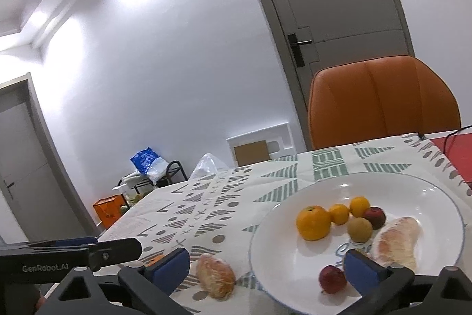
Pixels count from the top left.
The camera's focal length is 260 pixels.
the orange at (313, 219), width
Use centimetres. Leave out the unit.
3.7

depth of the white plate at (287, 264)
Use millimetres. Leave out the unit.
248

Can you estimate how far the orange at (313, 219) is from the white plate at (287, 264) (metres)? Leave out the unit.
0.054

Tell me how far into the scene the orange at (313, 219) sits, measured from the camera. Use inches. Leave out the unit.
10.4

